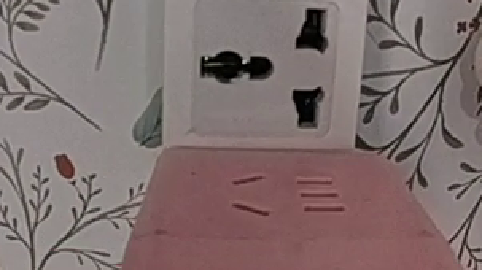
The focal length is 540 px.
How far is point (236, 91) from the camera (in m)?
0.129
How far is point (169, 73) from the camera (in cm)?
12.6
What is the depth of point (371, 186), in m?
0.112
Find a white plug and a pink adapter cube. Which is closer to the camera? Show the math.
White plug: at (266, 13), depth: about 12.6 cm
Pink adapter cube: at (326, 219), depth: about 9.7 cm
Depths: 9.7 < 12.6
Closer: pink adapter cube
